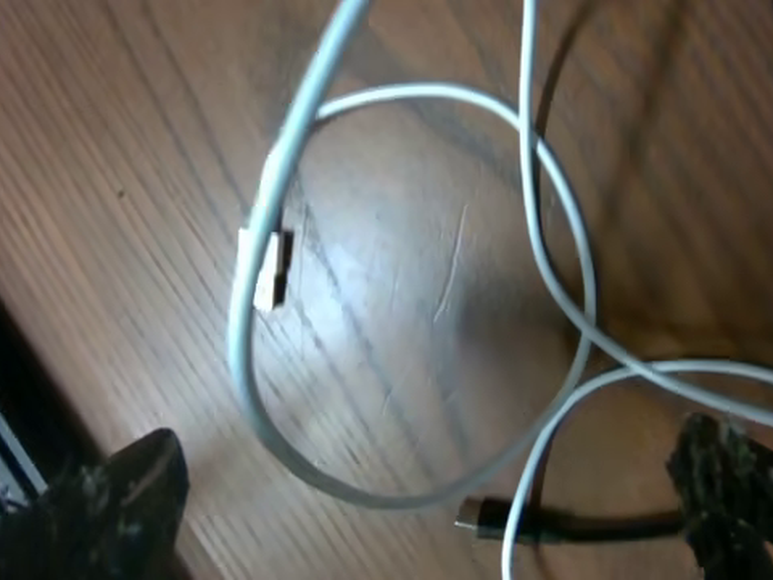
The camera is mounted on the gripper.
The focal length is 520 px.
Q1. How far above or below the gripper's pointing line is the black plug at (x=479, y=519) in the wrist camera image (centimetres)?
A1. Down by 6.6 centimetres.

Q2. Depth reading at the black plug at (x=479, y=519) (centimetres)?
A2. About 16.7 centimetres.

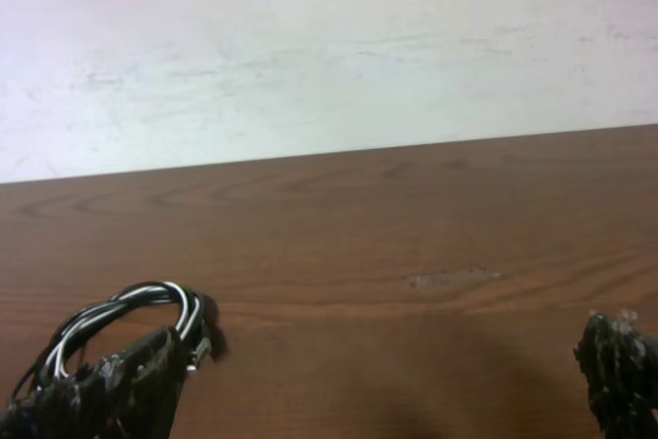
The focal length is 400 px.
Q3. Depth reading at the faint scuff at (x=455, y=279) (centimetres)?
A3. About 35.5 centimetres.

